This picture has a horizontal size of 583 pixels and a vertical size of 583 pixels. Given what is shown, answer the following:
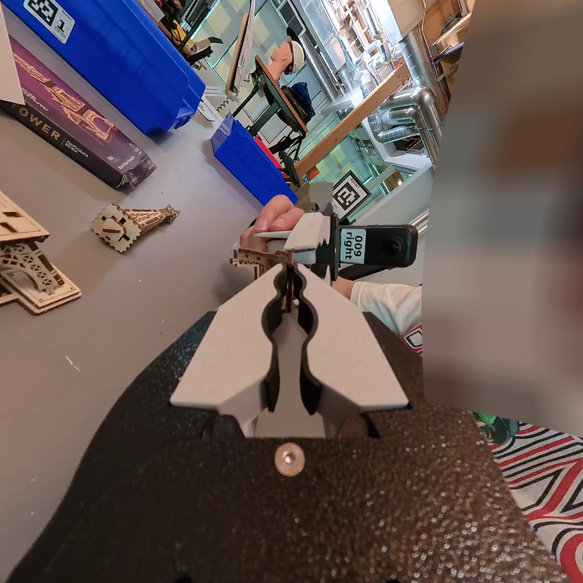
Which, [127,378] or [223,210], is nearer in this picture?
[127,378]

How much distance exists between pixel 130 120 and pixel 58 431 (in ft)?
1.36

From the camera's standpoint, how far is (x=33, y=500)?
8.6cm

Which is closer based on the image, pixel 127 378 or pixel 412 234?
pixel 127 378

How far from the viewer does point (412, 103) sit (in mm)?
3057

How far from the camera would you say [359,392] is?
67mm

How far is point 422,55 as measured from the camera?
9.340 feet

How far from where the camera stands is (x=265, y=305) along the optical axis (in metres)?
0.10

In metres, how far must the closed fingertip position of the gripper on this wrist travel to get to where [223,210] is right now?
0.34

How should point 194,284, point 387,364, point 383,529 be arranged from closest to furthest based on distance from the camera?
point 383,529
point 387,364
point 194,284

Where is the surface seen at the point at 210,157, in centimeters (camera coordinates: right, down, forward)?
(-20.5, -34.1, 62.3)

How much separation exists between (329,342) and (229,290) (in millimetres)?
218

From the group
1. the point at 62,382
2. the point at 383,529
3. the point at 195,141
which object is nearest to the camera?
the point at 383,529

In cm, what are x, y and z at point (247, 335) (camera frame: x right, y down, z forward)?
(-1.5, 1.5, 8.5)

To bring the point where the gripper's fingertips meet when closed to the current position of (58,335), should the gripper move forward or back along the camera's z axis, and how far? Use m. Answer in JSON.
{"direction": "back", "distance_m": 0.029}

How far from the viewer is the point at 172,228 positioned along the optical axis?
0.27 m

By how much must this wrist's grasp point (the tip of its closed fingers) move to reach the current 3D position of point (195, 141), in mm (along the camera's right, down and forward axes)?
(-234, -351, 442)

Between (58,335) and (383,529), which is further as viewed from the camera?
(58,335)

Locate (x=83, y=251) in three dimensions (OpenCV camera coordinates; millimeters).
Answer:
(-139, -27, 163)

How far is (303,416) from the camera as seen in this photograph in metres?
0.25

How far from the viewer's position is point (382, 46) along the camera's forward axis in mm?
3099

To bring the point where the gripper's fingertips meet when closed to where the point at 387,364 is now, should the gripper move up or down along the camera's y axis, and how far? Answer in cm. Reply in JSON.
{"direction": "down", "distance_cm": 3.7}

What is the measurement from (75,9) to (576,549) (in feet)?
2.43

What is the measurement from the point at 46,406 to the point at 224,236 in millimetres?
300

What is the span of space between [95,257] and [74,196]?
2.39 inches

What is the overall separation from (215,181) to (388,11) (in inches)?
144.53

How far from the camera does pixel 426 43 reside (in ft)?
9.32
